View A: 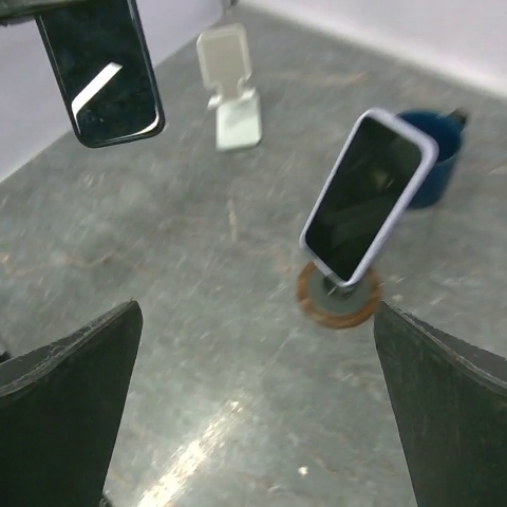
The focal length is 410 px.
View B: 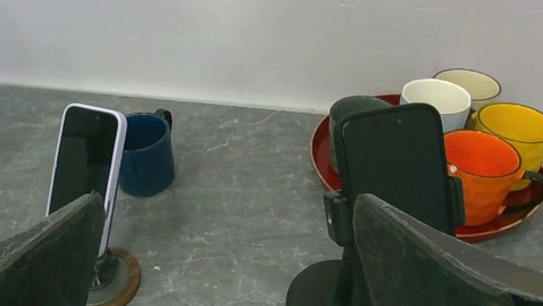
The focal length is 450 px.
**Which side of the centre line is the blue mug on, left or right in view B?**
left

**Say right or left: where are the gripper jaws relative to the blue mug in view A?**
left

